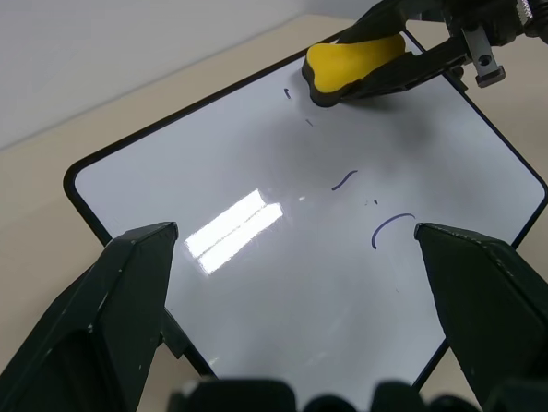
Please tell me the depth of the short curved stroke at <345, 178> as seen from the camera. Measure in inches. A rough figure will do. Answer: 9 in
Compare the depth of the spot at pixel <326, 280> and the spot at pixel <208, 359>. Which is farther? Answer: The spot at pixel <326, 280>
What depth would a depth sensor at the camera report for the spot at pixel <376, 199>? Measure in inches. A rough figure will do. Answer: 9 in
